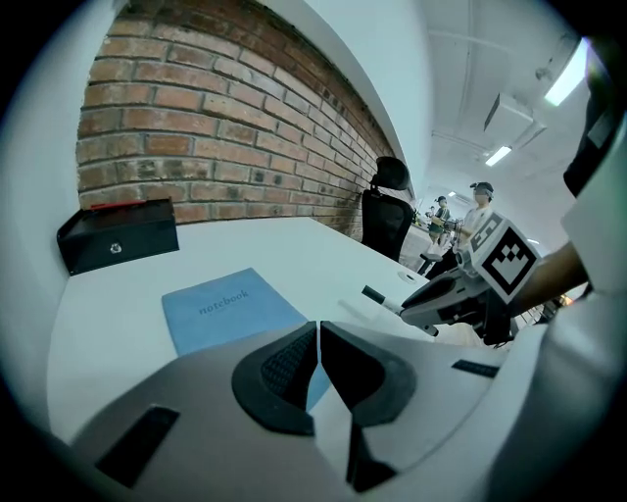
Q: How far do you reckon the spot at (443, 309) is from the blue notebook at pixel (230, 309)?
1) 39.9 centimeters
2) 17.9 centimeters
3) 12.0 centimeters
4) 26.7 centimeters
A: 4
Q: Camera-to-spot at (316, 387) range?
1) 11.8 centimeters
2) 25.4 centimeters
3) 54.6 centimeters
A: 1
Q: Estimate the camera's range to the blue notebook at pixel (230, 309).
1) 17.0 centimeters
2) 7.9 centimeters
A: 1
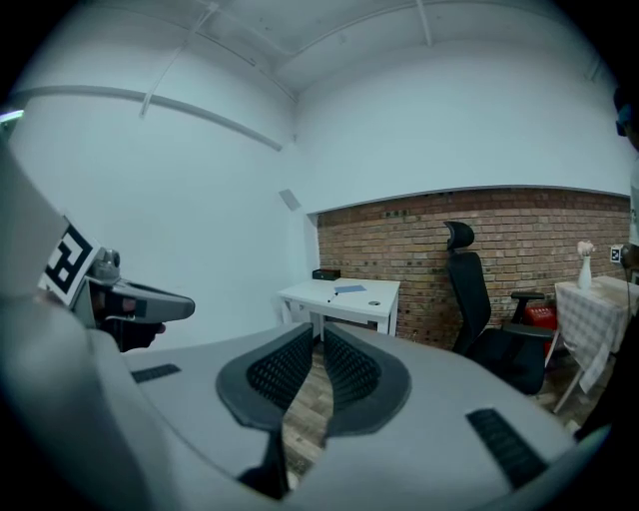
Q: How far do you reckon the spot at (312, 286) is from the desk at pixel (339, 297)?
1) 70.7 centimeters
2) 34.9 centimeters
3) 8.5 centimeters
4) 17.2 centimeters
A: 2
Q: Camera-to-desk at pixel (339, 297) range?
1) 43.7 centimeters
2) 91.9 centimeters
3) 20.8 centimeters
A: 2
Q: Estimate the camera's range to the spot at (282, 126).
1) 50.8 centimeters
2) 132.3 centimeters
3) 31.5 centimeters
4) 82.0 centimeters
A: 2
